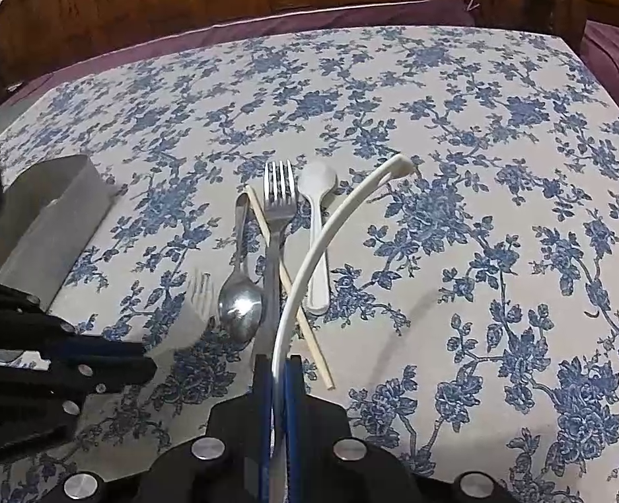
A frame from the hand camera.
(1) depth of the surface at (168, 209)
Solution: Roughly 0.348 meters.
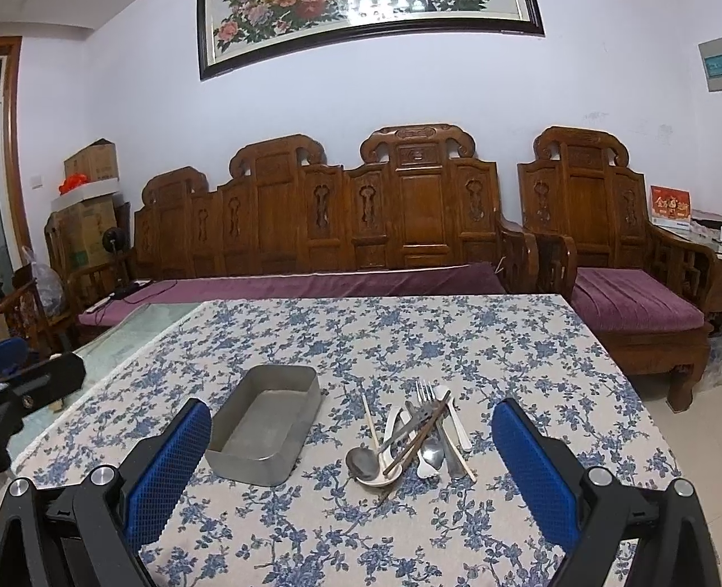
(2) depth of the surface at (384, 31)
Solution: Roughly 1.298 meters.
